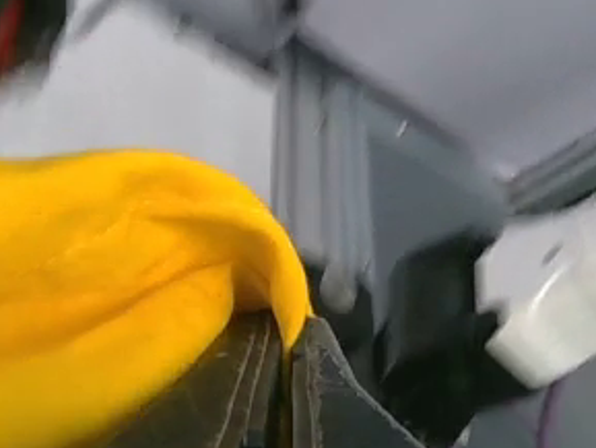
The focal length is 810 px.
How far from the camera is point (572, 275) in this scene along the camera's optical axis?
0.350m

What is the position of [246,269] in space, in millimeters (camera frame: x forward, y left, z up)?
(140, 9, -8)

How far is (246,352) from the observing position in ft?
0.392

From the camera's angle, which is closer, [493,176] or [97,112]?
[97,112]

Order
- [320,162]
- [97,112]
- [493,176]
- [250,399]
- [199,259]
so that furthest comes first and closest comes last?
[493,176], [320,162], [97,112], [199,259], [250,399]

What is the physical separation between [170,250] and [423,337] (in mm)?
271

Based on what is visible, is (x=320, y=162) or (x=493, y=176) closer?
(x=320, y=162)

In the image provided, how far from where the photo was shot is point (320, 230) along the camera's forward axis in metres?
0.562

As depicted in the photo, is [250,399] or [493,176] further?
[493,176]

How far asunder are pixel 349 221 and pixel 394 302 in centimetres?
17.8

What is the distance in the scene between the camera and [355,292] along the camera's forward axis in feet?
1.792

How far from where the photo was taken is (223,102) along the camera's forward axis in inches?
22.03

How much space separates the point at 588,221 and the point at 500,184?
1.341ft

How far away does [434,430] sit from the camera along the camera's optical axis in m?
0.412

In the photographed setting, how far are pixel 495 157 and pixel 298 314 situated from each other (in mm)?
653

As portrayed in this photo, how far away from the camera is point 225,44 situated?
2.028ft

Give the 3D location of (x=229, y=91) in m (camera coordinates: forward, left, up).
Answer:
(0.570, 0.047, 0.092)

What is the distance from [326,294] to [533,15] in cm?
27.3

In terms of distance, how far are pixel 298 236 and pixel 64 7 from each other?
37.4cm

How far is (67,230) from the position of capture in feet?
0.419

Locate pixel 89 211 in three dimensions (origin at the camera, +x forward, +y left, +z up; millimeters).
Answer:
(130, 33, 2)

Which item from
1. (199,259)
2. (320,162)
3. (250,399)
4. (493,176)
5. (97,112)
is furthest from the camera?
(493,176)

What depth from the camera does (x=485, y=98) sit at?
0.688 m
